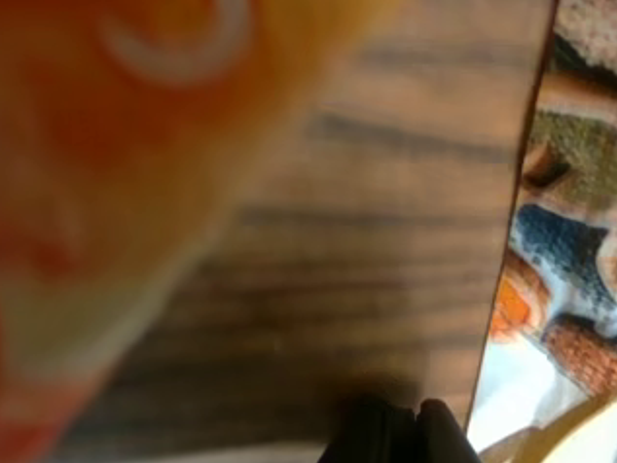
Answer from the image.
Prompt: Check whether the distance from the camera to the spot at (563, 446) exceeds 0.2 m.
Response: No.

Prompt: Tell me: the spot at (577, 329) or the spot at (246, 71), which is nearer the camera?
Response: The spot at (246, 71).

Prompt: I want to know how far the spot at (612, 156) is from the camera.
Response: 0.076 m.

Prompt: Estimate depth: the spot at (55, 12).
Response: 0.057 m.

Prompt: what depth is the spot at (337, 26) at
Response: 0.062 m.

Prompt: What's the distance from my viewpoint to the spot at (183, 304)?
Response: 0.074 m.

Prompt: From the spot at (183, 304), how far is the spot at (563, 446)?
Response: 0.065 m.

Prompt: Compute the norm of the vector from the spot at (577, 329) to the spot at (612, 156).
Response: 0.027 m.

